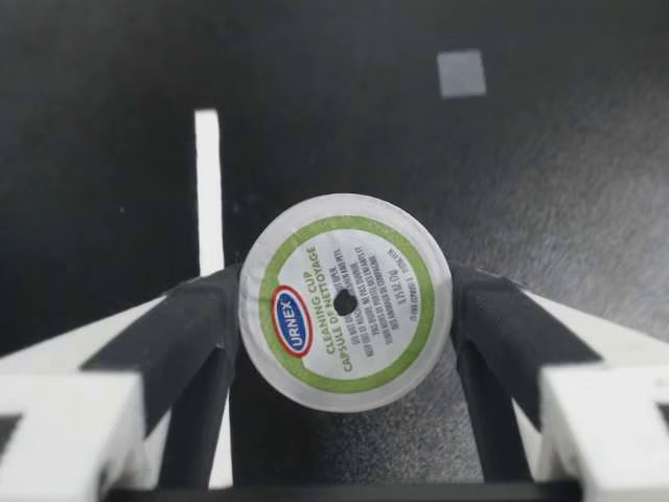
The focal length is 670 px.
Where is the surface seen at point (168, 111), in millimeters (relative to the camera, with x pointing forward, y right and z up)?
(277, -77, 57)

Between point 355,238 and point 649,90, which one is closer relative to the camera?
point 355,238

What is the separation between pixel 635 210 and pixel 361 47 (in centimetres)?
13.3

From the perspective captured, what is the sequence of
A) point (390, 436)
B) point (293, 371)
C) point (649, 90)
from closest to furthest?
point (293, 371) → point (390, 436) → point (649, 90)

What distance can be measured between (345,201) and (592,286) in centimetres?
17.5

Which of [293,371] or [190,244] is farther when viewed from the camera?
[190,244]

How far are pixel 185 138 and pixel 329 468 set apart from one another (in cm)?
14.3

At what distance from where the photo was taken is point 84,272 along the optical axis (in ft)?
0.86

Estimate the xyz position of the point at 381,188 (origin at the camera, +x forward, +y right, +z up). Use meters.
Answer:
(0.273, 0.010, 0.024)

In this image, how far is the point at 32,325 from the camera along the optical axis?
257 mm

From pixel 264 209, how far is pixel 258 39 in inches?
2.99

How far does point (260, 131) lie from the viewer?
27.6 cm

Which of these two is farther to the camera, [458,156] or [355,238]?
[458,156]

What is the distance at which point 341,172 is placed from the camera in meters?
0.27

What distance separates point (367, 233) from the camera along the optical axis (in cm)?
12.2

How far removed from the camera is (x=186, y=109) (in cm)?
27.8

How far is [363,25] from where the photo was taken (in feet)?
0.95

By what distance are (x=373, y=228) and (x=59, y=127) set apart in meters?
0.20

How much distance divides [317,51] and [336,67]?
11mm

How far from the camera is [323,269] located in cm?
12.2

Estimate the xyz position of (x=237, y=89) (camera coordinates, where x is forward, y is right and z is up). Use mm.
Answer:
(280, -49, 66)

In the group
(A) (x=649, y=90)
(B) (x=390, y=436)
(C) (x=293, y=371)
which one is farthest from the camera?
(A) (x=649, y=90)

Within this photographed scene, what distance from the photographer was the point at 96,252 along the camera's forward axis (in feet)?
0.86
